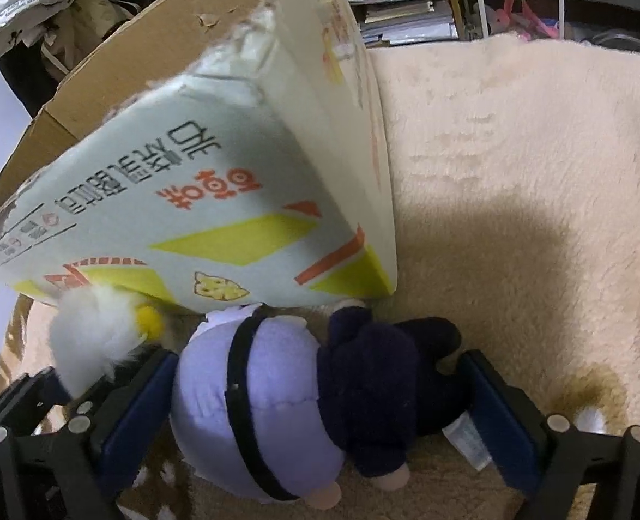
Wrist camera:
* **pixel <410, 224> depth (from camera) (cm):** 14.5
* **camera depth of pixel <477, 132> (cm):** 15.0
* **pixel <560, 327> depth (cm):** 10.1
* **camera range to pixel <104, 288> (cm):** 12.4
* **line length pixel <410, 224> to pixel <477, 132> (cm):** 6.4
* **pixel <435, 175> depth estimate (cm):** 15.0
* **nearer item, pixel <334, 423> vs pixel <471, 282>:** pixel <334, 423>
